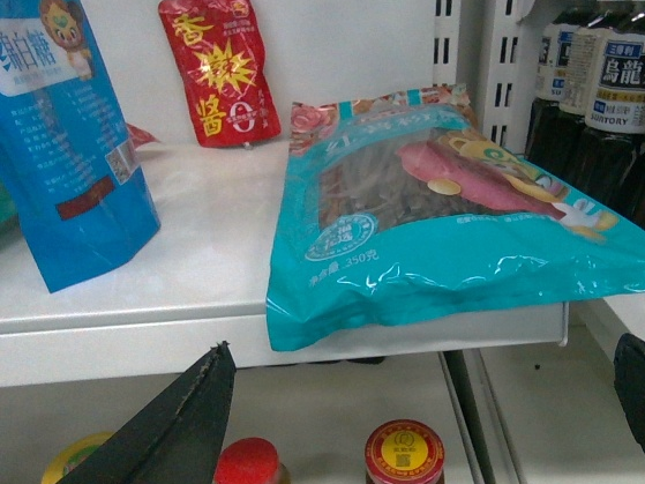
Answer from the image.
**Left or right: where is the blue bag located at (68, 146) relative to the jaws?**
left

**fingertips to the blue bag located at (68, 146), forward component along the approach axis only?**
around 7.1 inches

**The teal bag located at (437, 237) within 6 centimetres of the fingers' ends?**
no

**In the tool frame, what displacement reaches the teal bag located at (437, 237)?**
right: 0.9 inches, down: 1.5 inches and forward: 5.4 inches

